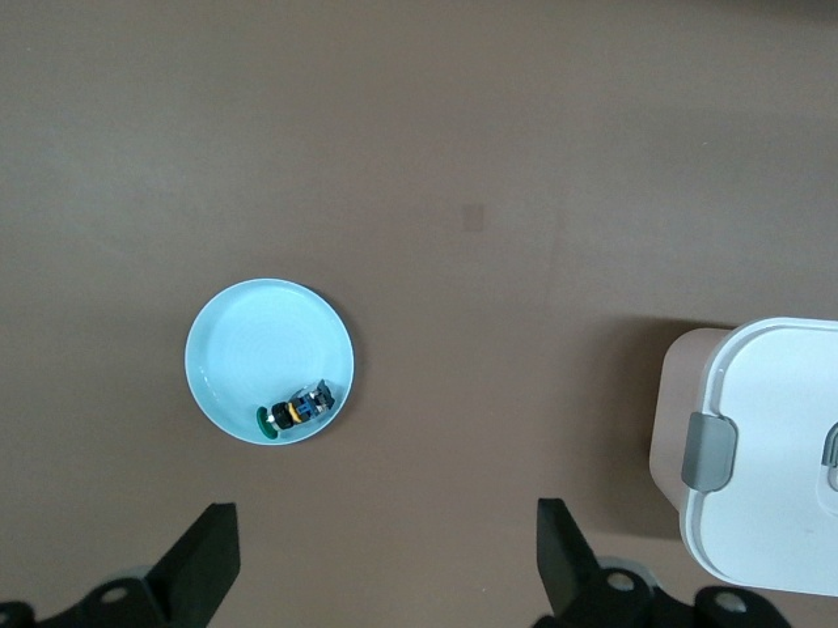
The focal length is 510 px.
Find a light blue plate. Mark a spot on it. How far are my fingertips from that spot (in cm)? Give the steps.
Where the fingertips would meet: pixel (391, 511), depth ≈ 16.4 cm
Light blue plate: pixel (266, 339), depth ≈ 56.8 cm
Forward = object depth − fingertip depth = 56.8 − 16.4 = 40.4 cm
Right of the fingertips ≈ -16.5 cm
Down from the fingertips ≈ -4.0 cm
Straight-line distance = √(forward² + right² + down²) = √(40.4² + (-16.5)² + (-4.0)²) = 43.8 cm
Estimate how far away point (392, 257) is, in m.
0.559
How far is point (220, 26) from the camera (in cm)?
53.7
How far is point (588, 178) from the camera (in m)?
0.550
